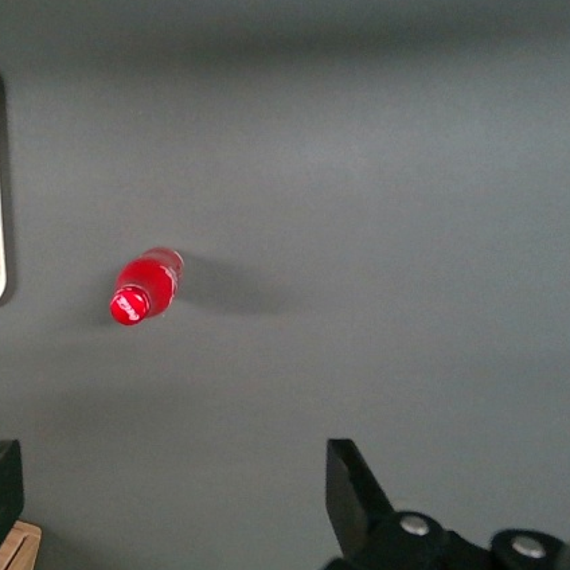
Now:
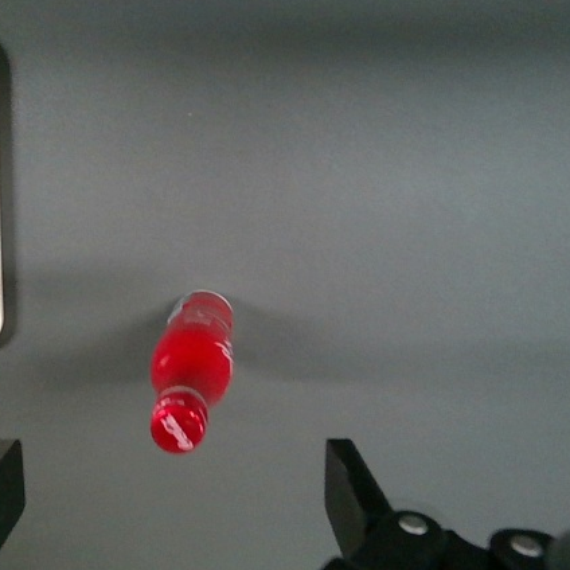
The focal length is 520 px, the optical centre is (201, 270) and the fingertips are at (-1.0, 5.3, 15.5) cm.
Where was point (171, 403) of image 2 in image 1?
[124, 290]
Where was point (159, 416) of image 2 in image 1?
[115, 299]
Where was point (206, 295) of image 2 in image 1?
[160, 248]
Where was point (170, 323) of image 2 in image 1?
[131, 262]
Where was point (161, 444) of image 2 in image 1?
[118, 317]
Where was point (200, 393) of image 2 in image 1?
[147, 289]
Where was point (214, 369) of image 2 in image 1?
[160, 280]
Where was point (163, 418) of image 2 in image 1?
[118, 300]
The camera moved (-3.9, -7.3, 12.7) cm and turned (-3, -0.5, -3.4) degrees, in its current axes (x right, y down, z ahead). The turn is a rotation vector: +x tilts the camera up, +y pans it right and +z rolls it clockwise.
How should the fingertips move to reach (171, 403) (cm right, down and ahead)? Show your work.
Same point in image 1: (124, 290)
Lens distortion: small
With the camera's turn undone = (124, 290) rotated by (3, 0.5, 3.4) degrees = (128, 258)
Shift in y = 258 - 403 = -145 px
Pixels from centre = 258 - 270 = -12 px
Depth = (focal length * move down - pixels from centre * move ahead) / shift = (520 * (-7.3) - (-12) * 12.7) / (-145) = (-3796 - (-152.4)) / (-145) = -3643.6 / (-145) = 25.1 cm
Right of the camera = (x - centre x) * depth / focal length = (171 - 201) * 25.1 / 520 = -1.4 cm
Down from the camera = (y - centre y) * depth / focal length = (403 - 270) * 25.1 / 520 = 6.4 cm
Offset = (right, down, depth) - fingertips = (-1.4, 6.4, 25.1) - (-1.0, 5.3, 15.5) = (-0.4, 1.1, 9.6) cm
Between the fingers? no
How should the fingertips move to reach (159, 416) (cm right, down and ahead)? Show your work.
Same point in image 1: (115, 299)
Lens distortion: small
With the camera's turn undone = (115, 299) rotated by (3, 0.5, 3.4) degrees = (119, 267)
Shift in y = 267 - 416 = -149 px
Pixels from centre = 267 - 270 = -3 px
Depth = (focal length * move down - pixels from centre * move ahead) / shift = (520 * (-7.3) - (-3) * 12.7) / (-149) = (-3796 - (-38.1)) / (-149) = -3757.9 / (-149) = 25.2 cm
Right of the camera = (x - centre x) * depth / focal length = (159 - 201) * 25.2 / 520 = -2.0 cm
Down from the camera = (y - centre y) * depth / focal length = (416 - 270) * 25.2 / 520 = 7.1 cm
Offset = (right, down, depth) - fingertips = (-2.0, 7.1, 25.2) - (-1.0, 5.3, 15.5) = (-1.0, 1.8, 9.7) cm
Between the fingers? no
